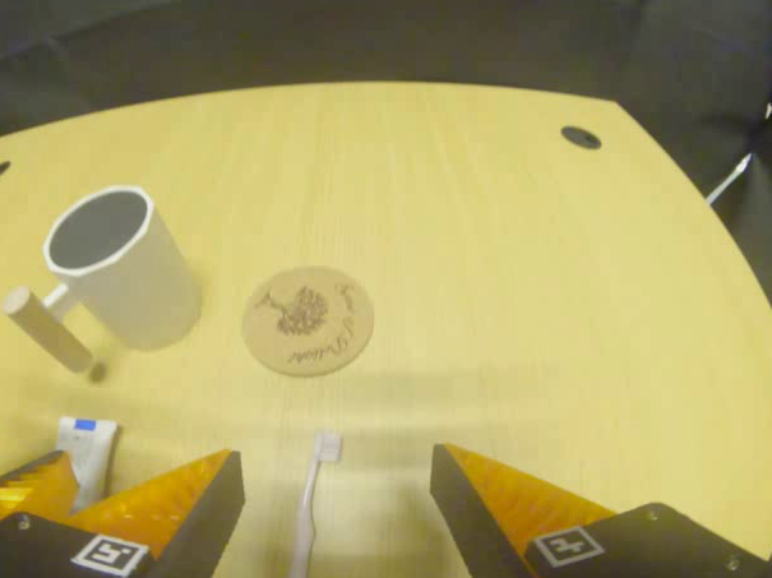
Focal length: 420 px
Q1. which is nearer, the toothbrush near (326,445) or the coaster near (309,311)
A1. the toothbrush

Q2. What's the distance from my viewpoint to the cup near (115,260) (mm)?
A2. ~187 millimeters

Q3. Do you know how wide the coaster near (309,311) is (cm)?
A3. ~8.4 centimeters

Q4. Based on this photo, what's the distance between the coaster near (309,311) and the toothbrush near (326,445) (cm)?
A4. ~9.8 centimeters

